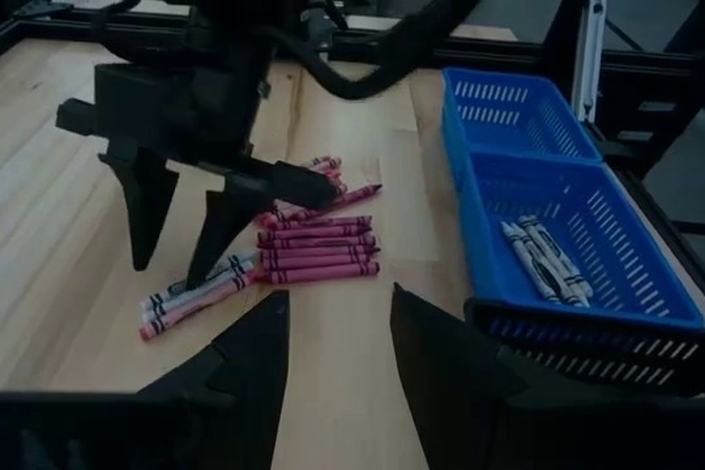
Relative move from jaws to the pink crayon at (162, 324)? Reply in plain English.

10.3 cm to the left, 9.0 cm down and 14.0 cm forward in the hand's frame.

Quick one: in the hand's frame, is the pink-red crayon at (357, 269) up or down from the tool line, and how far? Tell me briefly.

Go 7.2 cm down.

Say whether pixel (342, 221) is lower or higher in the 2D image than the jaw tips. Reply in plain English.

Pixel (342, 221) is higher in the 2D image.

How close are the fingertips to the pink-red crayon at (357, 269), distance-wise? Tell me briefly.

The gap is 20.3 cm.

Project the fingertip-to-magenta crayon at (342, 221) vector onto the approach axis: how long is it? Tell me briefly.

23.2 cm more.

